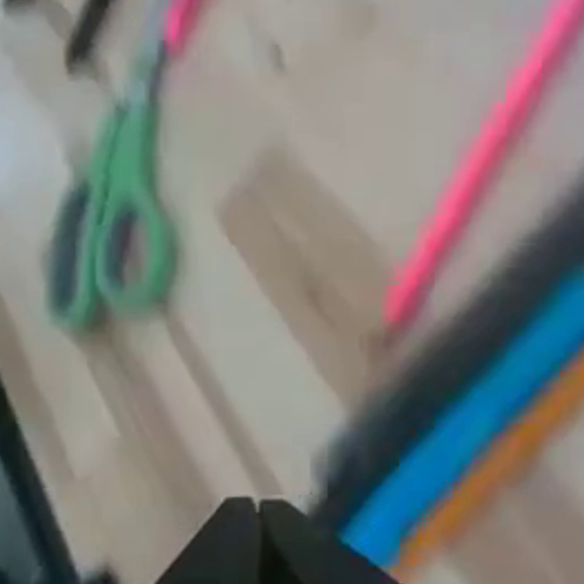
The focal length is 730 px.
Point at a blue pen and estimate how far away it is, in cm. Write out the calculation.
Position in the image: (578, 308)
Edges: (463, 394), (503, 430)
Size in pixels = sqrt((503 - 463)^2 + (430 - 394)^2) = 54 px
Actual size: about 1.4 cm
Distance from the camera = focal length * actual size / size in pixels = 730 * 1.4 / 54 = 18.9 cm
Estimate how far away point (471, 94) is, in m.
0.215
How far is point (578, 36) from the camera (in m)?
0.196
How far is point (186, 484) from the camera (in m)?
0.275
